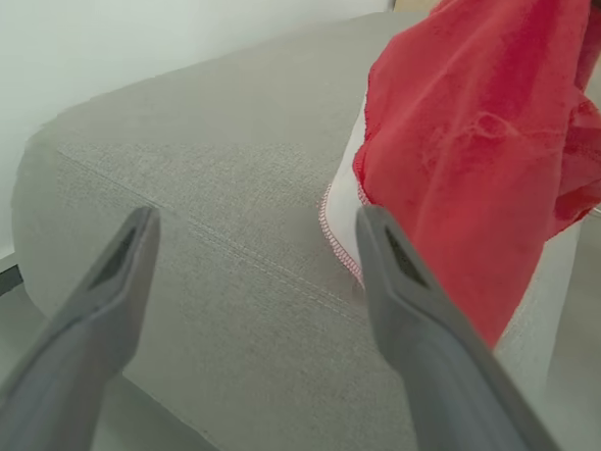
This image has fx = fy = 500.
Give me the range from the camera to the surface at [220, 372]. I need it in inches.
approx. 17.1 in
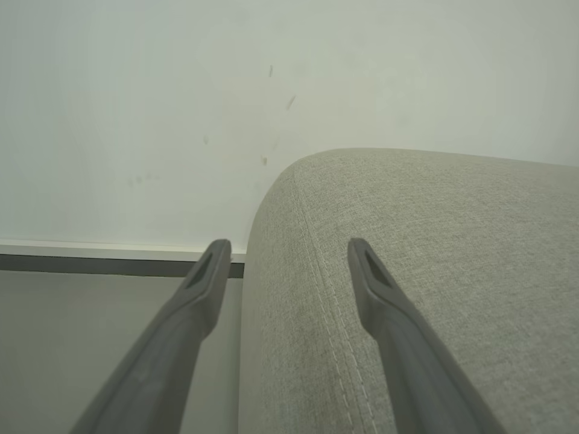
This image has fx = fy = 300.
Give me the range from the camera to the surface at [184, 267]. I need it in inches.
approx. 21.1 in
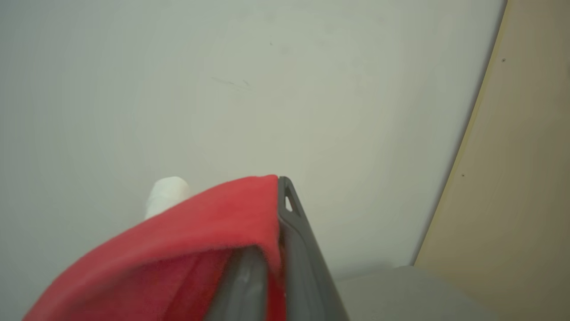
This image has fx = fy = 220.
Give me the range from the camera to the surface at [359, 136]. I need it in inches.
approx. 21.8 in
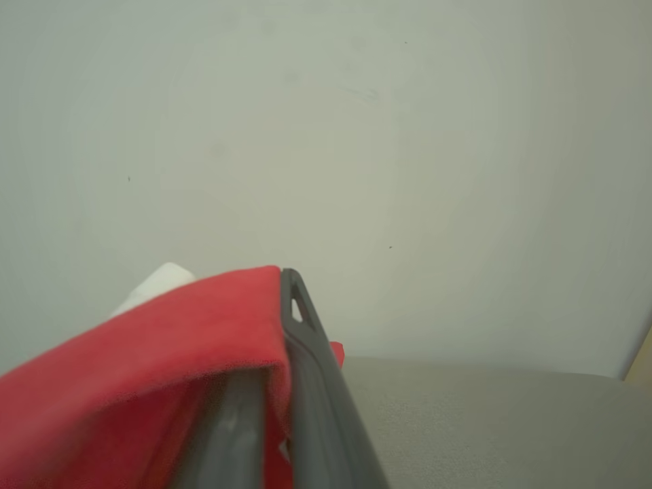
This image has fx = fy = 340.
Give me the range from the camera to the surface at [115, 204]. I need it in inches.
approx. 23.6 in
